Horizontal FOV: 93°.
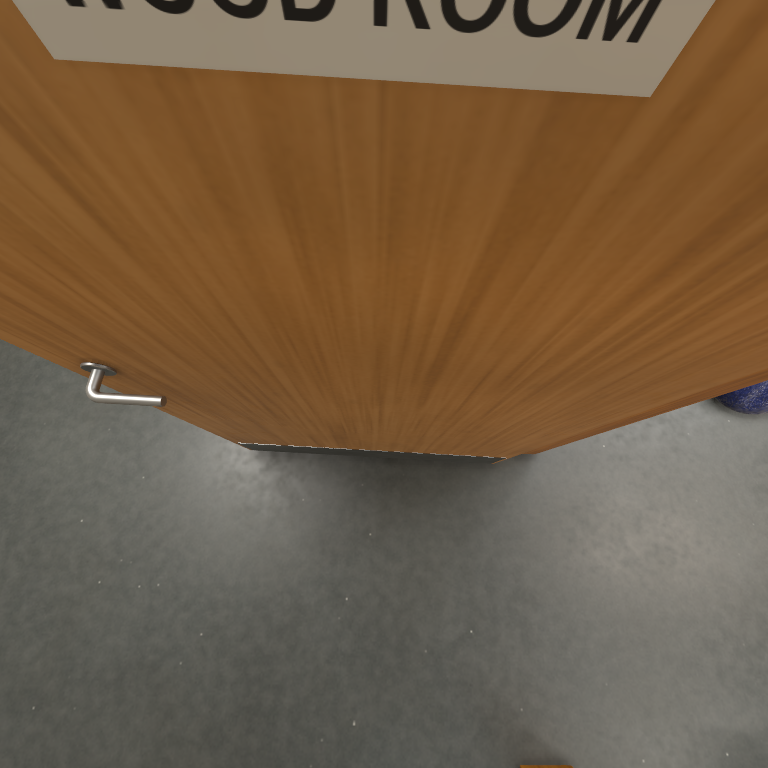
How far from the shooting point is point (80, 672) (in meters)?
1.337

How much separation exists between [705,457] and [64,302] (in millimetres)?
2266

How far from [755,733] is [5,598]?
289.1cm

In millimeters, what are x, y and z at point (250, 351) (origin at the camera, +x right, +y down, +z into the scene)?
(-195, -48, 526)

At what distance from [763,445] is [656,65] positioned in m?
2.274

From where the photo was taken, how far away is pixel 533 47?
165 millimetres

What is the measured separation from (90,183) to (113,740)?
6.221 ft

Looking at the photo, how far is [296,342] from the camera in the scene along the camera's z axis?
19.20 inches

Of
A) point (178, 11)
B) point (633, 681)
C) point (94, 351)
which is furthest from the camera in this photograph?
point (633, 681)

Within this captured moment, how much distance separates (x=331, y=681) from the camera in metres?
1.348

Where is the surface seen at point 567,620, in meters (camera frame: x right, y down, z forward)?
(0.730, 0.941, 1.431)

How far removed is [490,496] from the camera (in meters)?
1.575

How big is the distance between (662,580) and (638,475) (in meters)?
0.422

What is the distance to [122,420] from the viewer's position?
164.1 centimetres

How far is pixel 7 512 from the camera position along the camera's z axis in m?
1.506

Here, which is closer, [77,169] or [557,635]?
[77,169]

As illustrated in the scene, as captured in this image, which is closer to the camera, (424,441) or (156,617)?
(424,441)

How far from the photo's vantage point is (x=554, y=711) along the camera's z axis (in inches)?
52.58

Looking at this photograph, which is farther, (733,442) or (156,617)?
(733,442)

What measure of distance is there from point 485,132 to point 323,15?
0.098 meters

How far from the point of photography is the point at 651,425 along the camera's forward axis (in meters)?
1.696

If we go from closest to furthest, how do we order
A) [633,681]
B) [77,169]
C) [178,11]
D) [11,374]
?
[178,11] < [77,169] < [633,681] < [11,374]

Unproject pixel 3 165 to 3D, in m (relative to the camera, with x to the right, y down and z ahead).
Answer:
(-0.256, -0.147, 0.242)
